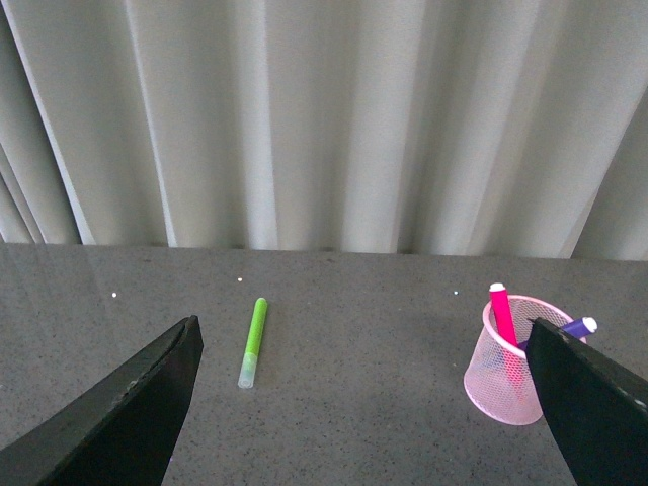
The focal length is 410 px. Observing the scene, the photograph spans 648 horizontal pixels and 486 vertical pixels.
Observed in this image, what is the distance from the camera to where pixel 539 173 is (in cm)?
61.3

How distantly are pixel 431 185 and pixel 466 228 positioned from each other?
0.085 meters

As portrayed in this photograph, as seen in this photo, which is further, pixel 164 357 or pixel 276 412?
pixel 276 412

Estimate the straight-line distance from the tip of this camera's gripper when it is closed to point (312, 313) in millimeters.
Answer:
424

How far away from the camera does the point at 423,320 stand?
0.518m

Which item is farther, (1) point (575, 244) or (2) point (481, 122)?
(1) point (575, 244)

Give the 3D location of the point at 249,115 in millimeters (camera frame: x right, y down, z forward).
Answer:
(-100, -180, 546)

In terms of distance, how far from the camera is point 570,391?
0.084 metres

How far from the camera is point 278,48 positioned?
48.0 cm

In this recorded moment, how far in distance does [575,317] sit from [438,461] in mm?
311

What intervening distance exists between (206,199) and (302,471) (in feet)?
1.395

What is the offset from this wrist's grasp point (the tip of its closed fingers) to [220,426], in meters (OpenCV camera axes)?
(-0.106, 0.146, 0.276)

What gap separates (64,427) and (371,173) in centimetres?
54.1

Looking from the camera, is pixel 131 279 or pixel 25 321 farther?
pixel 131 279

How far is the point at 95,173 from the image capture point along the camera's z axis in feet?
1.951

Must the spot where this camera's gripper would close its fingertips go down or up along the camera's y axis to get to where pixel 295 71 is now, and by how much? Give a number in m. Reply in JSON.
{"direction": "up", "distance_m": 0.244}

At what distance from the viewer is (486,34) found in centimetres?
49.1

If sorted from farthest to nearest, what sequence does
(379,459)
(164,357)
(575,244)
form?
(575,244)
(379,459)
(164,357)

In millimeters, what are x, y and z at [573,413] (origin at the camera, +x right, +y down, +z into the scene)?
(52, 34, 83)

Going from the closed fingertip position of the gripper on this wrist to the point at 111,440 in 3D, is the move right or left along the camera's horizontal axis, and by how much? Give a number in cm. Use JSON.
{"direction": "left", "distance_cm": 4.3}

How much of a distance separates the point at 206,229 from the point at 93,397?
2.002ft

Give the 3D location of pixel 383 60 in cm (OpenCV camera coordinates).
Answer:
(7.3, -23.1, 49.3)

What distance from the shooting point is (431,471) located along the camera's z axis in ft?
1.152

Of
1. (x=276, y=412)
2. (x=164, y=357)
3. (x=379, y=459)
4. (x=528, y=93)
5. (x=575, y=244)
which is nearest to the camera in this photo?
(x=164, y=357)

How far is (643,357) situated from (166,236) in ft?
2.283

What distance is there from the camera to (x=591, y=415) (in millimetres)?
79

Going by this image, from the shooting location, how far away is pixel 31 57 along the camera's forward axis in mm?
481
